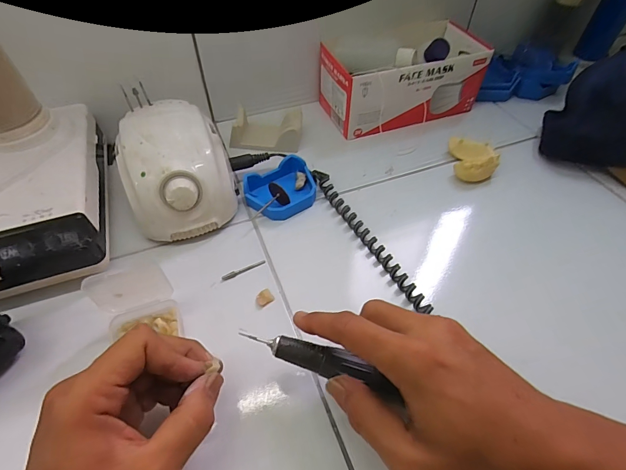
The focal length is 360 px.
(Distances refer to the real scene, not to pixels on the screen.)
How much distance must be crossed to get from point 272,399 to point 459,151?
0.358 metres

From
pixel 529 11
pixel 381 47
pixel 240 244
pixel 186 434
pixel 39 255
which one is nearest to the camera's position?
pixel 186 434

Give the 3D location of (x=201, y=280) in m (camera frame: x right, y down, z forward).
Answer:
(-0.105, 0.042, 0.339)

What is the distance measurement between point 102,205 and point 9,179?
8.1 centimetres

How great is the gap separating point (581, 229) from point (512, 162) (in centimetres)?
12.5

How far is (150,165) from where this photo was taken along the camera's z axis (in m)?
0.336

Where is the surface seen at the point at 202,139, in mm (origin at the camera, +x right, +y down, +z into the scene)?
(-111, -96, 359)

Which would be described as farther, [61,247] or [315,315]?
[61,247]

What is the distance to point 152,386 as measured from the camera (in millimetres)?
248

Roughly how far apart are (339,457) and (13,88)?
41.3 centimetres

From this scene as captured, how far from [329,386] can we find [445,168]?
0.990 feet

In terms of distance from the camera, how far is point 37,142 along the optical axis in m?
0.353

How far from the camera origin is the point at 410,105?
0.466 m

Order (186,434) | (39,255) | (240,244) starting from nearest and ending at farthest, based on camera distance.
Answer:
(186,434) < (39,255) < (240,244)

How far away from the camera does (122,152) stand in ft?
1.139

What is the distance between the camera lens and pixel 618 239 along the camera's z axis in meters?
0.432

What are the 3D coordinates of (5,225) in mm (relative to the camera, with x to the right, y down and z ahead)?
(-252, -8, 293)

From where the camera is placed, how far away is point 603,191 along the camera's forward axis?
433mm

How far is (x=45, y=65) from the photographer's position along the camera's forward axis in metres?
0.488

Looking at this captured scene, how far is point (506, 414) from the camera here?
0.612ft

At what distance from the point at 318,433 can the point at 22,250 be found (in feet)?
0.906

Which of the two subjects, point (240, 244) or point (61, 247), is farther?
point (240, 244)

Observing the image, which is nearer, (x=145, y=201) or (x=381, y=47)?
(x=145, y=201)
